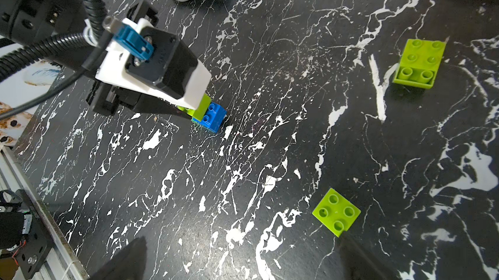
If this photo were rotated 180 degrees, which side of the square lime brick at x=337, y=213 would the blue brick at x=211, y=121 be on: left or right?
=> right
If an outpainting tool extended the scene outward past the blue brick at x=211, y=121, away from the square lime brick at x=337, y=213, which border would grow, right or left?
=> left
